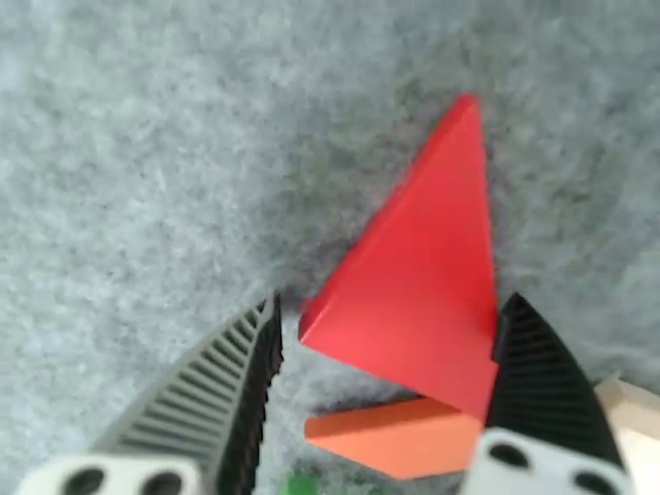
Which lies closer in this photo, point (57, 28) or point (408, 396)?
point (57, 28)

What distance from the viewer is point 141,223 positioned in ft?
0.35

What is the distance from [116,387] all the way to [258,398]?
60 millimetres

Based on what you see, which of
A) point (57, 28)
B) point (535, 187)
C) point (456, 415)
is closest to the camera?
point (57, 28)

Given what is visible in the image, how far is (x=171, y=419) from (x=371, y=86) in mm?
73

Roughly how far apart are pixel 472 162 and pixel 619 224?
0.148ft

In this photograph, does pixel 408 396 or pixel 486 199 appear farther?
pixel 408 396

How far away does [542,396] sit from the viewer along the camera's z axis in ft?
0.28

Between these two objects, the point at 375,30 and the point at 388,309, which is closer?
the point at 375,30

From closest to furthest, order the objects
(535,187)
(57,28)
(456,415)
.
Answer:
(57,28) → (535,187) → (456,415)

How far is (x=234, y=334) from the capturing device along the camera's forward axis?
0.10 metres

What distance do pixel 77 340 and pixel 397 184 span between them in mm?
93

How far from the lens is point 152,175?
0.10 m

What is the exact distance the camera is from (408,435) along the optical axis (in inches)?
5.39

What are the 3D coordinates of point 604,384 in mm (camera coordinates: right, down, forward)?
(82, 40, 139)

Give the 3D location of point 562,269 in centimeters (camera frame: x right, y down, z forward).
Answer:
(5.8, 0.5, 11.7)

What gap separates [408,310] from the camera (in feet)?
0.36

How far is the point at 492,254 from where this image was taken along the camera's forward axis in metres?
0.11

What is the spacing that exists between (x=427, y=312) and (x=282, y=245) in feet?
0.12

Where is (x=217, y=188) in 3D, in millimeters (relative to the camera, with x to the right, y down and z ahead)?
(-24, -13, 102)

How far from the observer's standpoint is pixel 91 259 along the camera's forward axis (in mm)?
111

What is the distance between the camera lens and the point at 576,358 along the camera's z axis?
0.13 m
